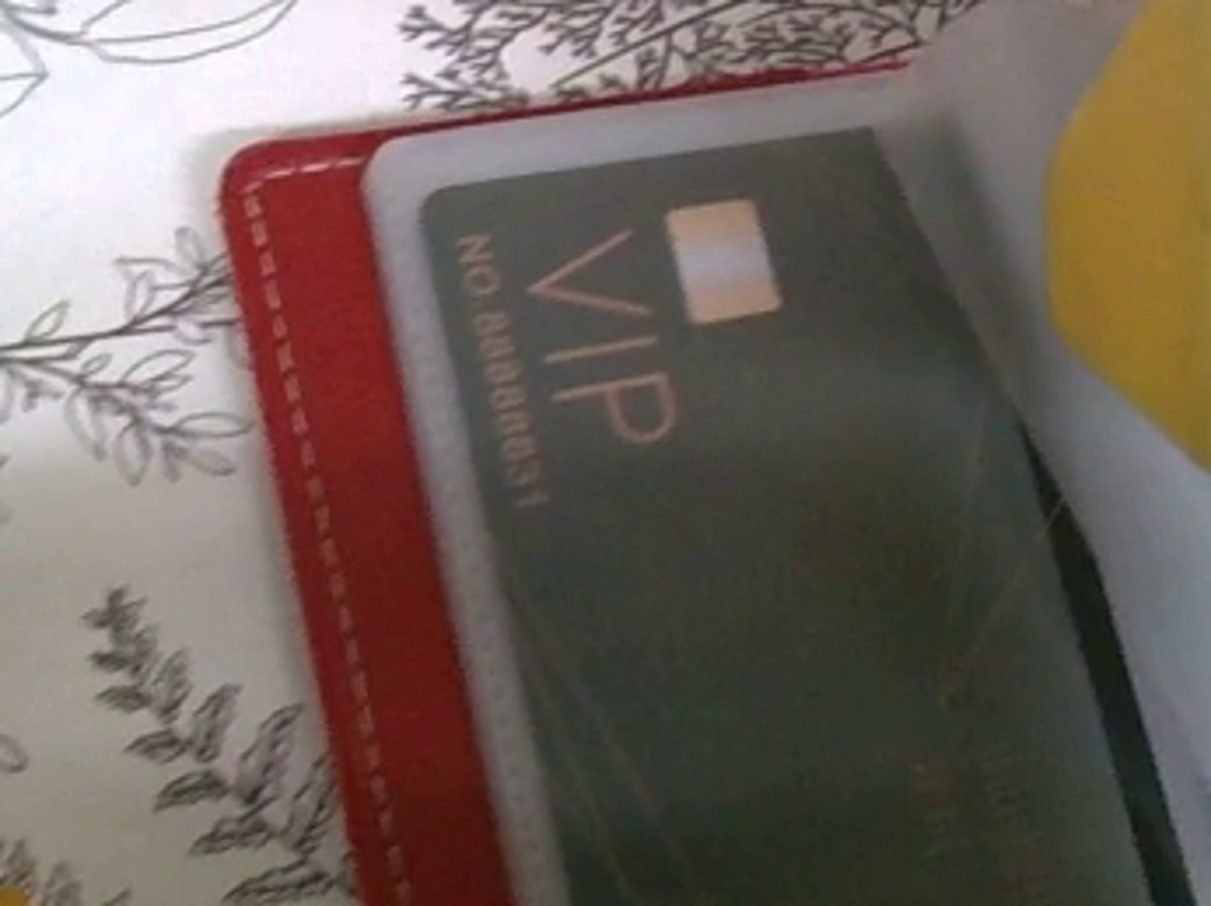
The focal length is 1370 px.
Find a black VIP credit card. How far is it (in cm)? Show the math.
Pixel: (873, 851)
Endpoints: (528, 701), (1094, 571)
Apparent size = sqrt((1094 - 528)**2 + (701 - 571)**2) = 581 px
True size ~ 5.3 cm
Depth = focal length * true size / apparent size = 1370 * 5.3 / 581 = 12.5 cm
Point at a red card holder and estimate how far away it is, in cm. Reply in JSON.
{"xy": [299, 222], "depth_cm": 12.1}
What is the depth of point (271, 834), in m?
0.117
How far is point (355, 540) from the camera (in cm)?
11.7
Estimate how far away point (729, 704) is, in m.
0.116
